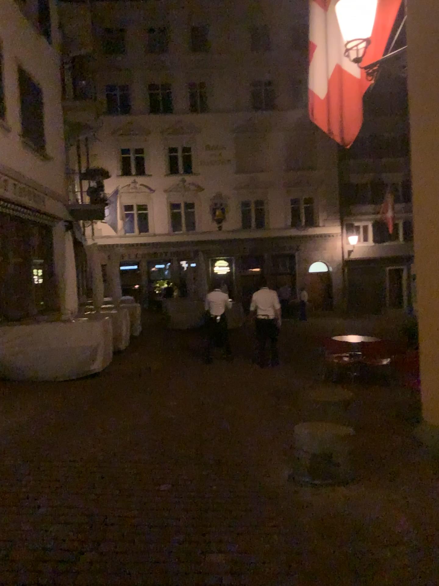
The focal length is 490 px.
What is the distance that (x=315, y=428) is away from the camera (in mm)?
4066

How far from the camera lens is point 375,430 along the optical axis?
4758mm

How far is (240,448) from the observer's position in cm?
460

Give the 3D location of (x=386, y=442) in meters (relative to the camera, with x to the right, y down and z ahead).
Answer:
(1.55, 1.43, 4.47)

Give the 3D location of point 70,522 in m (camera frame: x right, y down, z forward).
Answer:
(-0.97, 1.54, 3.19)

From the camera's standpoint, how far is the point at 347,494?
11.5ft

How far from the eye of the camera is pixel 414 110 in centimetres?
434

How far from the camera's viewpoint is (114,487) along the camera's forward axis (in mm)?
3711

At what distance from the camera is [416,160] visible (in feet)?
14.4

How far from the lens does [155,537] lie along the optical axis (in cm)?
302

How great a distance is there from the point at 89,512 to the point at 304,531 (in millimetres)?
1443

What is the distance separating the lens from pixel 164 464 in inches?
165

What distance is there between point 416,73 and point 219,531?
13.1 feet

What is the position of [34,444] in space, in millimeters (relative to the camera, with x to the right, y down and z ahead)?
(-1776, 1517, 4680)
